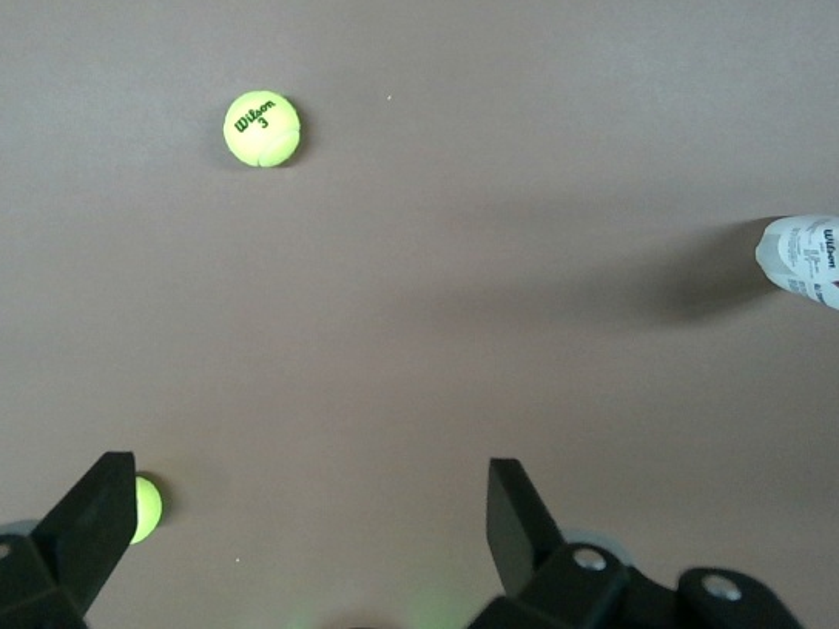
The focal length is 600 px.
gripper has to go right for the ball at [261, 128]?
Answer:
nope
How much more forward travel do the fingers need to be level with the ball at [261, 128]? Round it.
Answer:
roughly 0.37 m
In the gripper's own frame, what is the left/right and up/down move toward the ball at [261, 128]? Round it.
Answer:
0.07 m to the left, 0.15 m up
